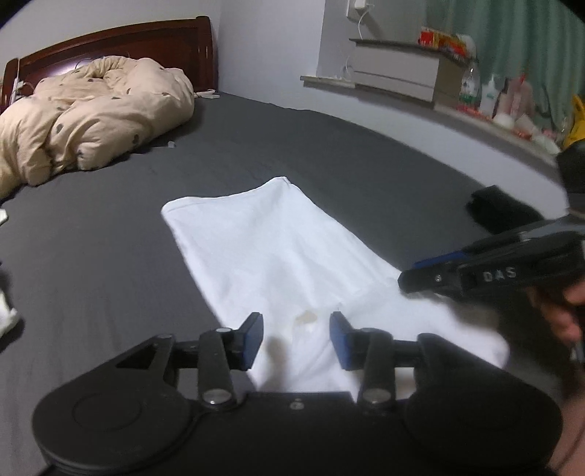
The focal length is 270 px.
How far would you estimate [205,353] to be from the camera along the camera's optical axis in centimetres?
8.0

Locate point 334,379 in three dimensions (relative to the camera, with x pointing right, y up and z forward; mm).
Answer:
(22, -78, 154)

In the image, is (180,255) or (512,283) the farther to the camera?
(180,255)

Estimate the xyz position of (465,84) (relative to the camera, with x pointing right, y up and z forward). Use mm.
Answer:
(596, 600, 692)

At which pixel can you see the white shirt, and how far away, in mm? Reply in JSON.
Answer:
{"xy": [271, 257], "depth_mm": 267}

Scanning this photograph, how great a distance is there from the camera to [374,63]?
60.8 centimetres

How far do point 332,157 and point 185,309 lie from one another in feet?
1.43

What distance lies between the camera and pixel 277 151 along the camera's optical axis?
550 millimetres

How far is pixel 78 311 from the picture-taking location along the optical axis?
0.19 metres

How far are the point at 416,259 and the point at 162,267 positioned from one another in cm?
27.9

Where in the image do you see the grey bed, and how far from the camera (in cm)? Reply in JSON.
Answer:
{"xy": [109, 263], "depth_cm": 24.3}

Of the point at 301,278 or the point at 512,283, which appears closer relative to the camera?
the point at 512,283

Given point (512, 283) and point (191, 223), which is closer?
point (512, 283)

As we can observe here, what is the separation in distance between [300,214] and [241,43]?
58.05 inches

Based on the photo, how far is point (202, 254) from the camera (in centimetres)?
24.8

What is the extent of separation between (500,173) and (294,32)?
950 millimetres

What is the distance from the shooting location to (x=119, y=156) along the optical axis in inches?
19.78

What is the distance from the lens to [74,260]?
0.24 metres

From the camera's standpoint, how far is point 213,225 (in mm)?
290
